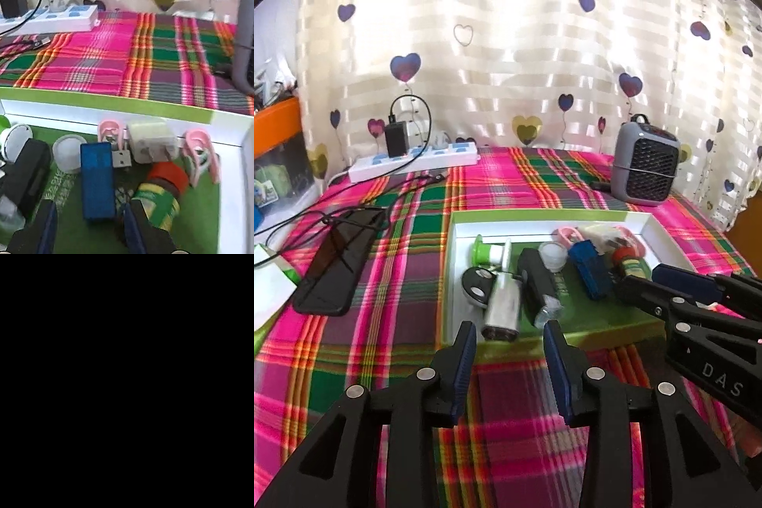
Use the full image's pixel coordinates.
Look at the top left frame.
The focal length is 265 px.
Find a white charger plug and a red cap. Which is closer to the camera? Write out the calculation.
White charger plug: pixel (150, 141), depth ≈ 17.9 cm
Red cap: pixel (168, 176), depth ≈ 15.9 cm
Depths: 15.9 < 17.9
Answer: red cap
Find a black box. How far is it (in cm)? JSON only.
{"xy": [26, 175], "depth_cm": 17.2}
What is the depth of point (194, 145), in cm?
19.0
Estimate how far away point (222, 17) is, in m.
0.417
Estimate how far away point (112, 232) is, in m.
0.166
